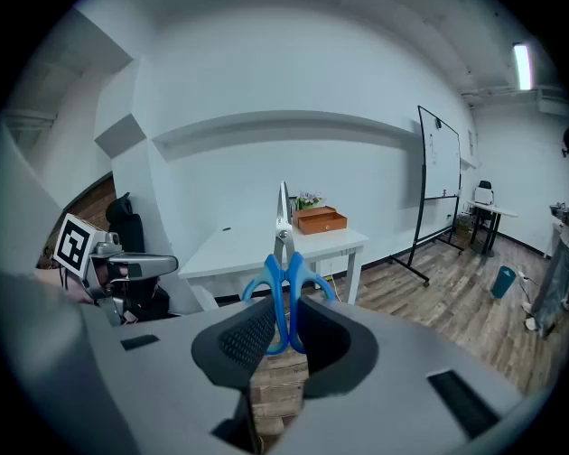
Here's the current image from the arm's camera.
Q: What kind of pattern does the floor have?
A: Wood-grain planks
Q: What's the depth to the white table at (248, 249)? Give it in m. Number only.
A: 0.632
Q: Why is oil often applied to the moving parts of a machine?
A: Oil reduces friction and wear between the parts as they move.
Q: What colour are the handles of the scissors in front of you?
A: The scissors' handles are blue.
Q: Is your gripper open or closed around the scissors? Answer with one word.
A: Closed
